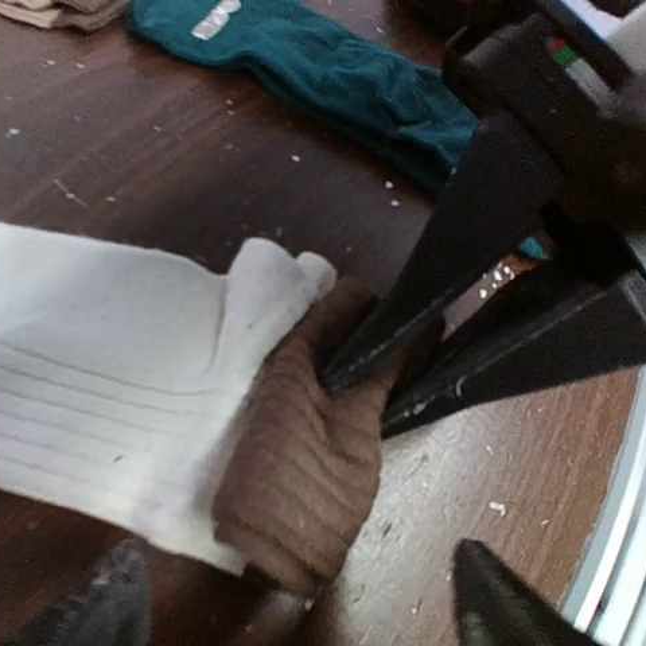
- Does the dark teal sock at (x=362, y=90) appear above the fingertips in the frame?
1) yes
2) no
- 1
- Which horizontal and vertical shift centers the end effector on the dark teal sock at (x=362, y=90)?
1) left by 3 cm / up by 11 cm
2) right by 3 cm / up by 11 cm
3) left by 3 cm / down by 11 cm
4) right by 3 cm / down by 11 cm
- 2
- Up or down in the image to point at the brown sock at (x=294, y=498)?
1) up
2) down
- 1
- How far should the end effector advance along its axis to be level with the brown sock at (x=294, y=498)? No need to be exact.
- 1 cm
